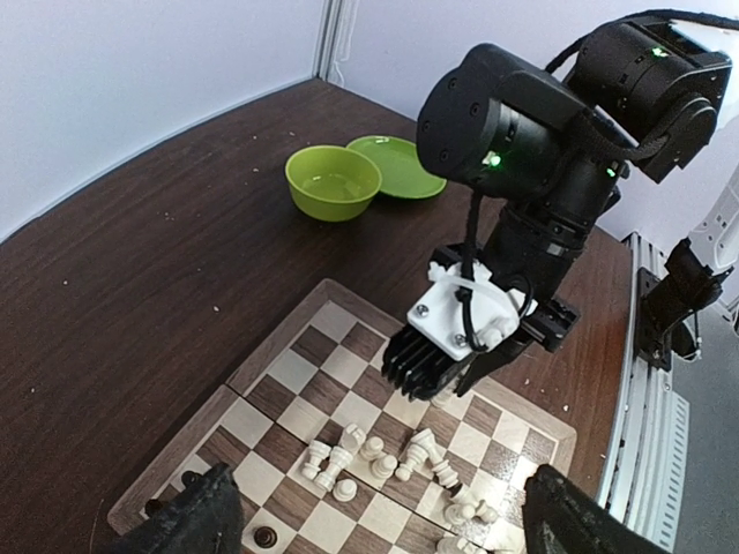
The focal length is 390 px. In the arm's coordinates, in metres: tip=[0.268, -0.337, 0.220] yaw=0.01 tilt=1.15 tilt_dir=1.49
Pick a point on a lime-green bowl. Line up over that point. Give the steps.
Lime-green bowl: pixel (335, 181)
Spot straight below the gripper: (328, 536)
Offset right in the image ≈ -0.027 m
Offset up in the image ≈ 0.395 m
Image right, in the arm's axes = (cos(yaw), sin(yaw)) = (cos(0.01), sin(0.01)) = (1.000, 0.010)
Image up, in the arm's axes = (-sin(yaw), cos(yaw)) = (-0.010, 1.000)
Move = offset right × image right + offset up × image up = -0.027 × (1.000, 0.010) + 0.395 × (-0.010, 1.000) = (-0.031, 0.395) m
Goal = tip + move = (0.268, -0.337) + (-0.031, 0.395) = (0.237, 0.058) m
Length of the move = √((-0.031)² + 0.395²) = 0.396 m
Lined up to begin with (within 0.02 m)? 0.396 ≥ 0.02, so no
